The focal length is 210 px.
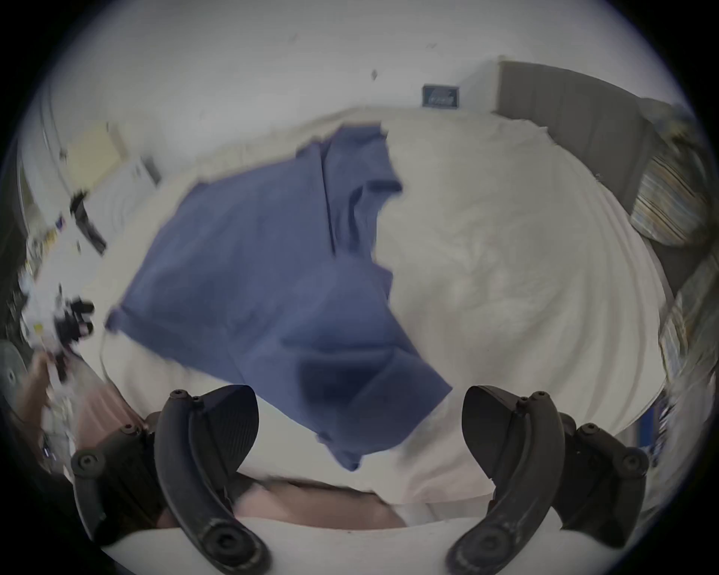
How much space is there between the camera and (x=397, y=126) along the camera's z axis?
18.93 inches

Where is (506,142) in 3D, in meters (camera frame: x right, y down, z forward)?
(0.358, -0.356, 0.356)

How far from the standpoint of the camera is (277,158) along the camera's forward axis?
46.0 centimetres

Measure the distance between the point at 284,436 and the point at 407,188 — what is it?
0.343m

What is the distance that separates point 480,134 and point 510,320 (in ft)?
1.669

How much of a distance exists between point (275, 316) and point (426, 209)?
0.229m

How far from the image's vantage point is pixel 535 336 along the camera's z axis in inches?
5.77

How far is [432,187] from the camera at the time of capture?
0.942 ft

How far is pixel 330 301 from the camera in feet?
0.682

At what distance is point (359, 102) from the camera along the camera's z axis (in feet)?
2.532

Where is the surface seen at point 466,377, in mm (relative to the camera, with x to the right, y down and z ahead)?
(86, 72, 149)

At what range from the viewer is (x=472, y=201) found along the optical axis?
25.8cm

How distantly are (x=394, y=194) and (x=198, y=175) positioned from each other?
86.5cm

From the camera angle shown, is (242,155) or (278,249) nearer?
(278,249)

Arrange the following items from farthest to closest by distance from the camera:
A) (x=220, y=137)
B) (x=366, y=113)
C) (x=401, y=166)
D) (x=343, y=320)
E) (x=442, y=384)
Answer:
(x=220, y=137), (x=366, y=113), (x=401, y=166), (x=343, y=320), (x=442, y=384)

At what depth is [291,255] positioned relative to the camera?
0.827ft

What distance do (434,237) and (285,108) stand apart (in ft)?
3.630

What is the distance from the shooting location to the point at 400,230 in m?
0.252

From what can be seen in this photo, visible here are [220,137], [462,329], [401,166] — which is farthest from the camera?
[220,137]

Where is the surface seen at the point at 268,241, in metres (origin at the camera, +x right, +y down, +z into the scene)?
(-0.125, -0.063, 0.271)

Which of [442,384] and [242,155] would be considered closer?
[442,384]

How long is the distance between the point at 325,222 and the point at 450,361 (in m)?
0.218
